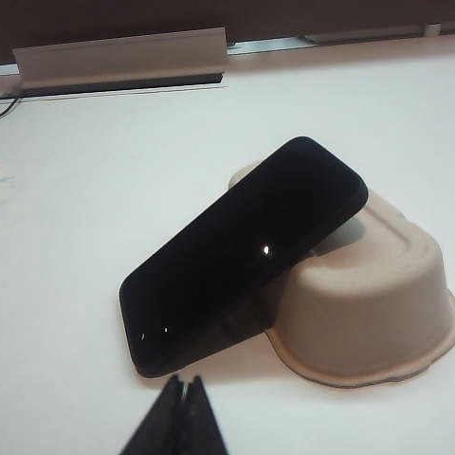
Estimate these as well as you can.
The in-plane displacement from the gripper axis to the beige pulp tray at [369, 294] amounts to 3.0 inches right and 2.3 inches down.
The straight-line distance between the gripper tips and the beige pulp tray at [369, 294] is 5.6 inches.
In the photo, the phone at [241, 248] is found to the right of the gripper.
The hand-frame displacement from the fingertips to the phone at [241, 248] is 0.6 inches right, 2.3 inches down and 5.6 inches forward.
